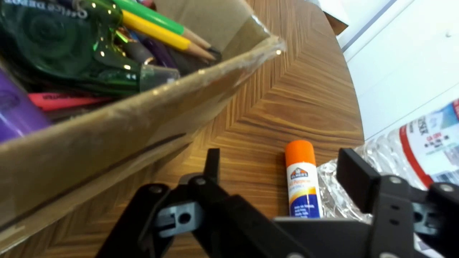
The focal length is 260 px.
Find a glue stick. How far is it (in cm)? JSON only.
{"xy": [305, 203], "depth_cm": 20.2}
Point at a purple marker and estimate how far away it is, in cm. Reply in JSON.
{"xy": [23, 119], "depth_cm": 8.5}
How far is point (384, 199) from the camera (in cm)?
9.8
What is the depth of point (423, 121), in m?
0.171
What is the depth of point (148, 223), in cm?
9.1
